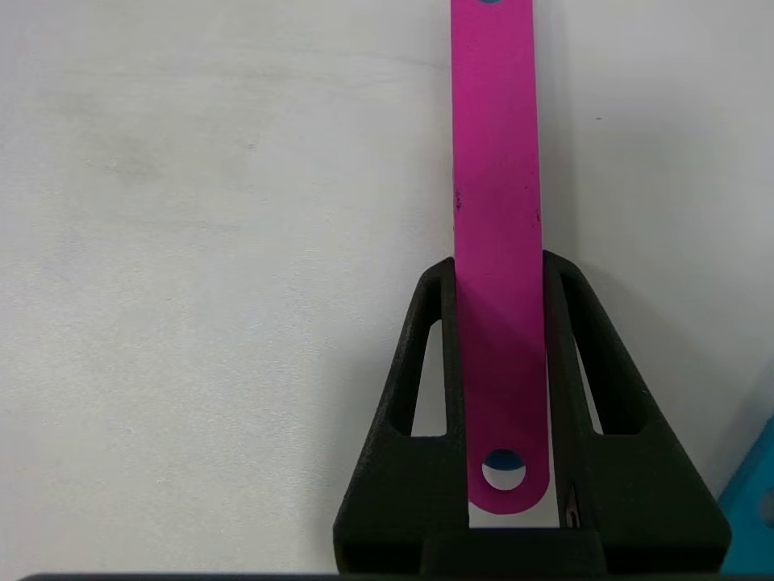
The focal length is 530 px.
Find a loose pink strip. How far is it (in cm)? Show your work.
Pixel: (497, 201)
Edge pixels: (455, 259), (542, 255)
Size in the image = sqrt((542 - 455)^2 + (259 - 255)^2) = 87 px
Real size: about 1.9 cm
Distance from the camera = focal length * real size / size in the image = 530 * 1.9 / 87 = 11.6 cm
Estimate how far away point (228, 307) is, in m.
0.129
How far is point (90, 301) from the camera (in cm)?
12.9
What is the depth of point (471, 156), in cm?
11.4
